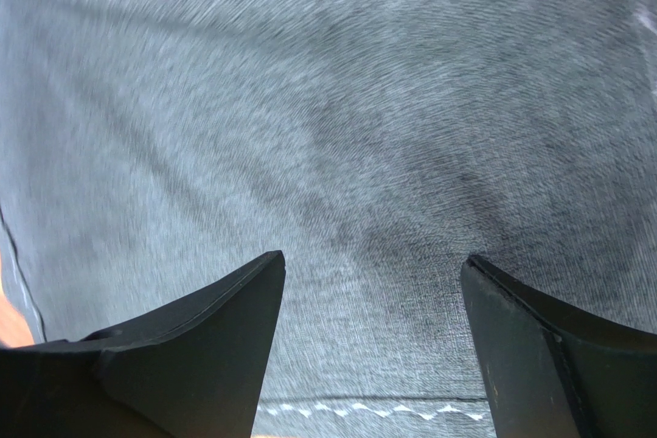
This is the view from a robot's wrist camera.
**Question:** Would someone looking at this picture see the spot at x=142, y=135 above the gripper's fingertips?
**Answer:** yes

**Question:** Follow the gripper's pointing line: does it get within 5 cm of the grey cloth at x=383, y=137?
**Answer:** yes

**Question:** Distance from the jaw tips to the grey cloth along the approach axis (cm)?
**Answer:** 4.2 cm

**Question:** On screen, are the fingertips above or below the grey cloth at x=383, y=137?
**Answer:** below

